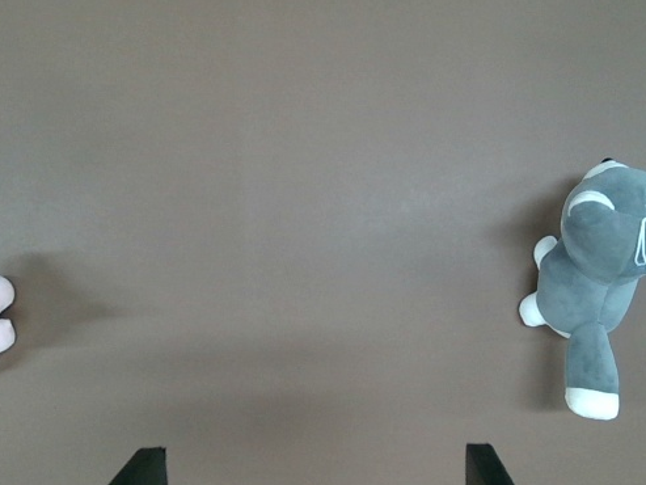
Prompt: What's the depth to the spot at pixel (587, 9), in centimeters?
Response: 61.8

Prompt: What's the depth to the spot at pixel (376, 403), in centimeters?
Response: 61.5

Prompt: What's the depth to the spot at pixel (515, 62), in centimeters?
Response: 62.1

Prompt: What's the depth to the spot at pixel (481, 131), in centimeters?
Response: 62.1

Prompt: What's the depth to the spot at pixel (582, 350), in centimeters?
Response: 51.3

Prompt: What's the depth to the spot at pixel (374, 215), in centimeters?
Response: 62.4

